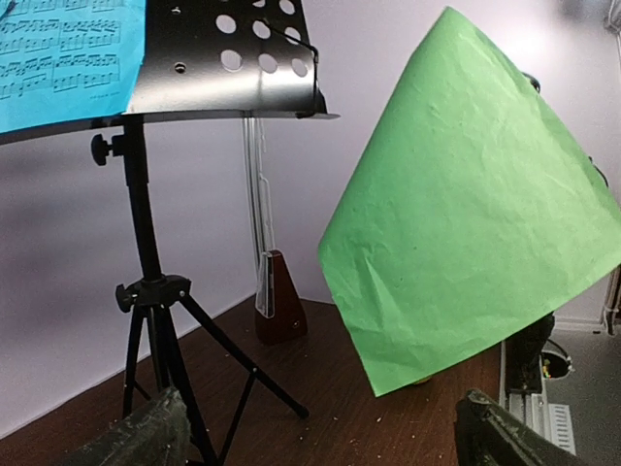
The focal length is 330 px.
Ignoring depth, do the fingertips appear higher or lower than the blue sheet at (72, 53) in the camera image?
The fingertips are lower in the camera image.
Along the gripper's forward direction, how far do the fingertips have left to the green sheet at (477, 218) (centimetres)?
Close to 12.4 centimetres.
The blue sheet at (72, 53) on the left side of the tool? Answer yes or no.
yes
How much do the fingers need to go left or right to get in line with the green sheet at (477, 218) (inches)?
About 4.0 inches right, I think.
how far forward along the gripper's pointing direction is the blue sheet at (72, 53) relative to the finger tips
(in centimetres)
About 14.4 centimetres.
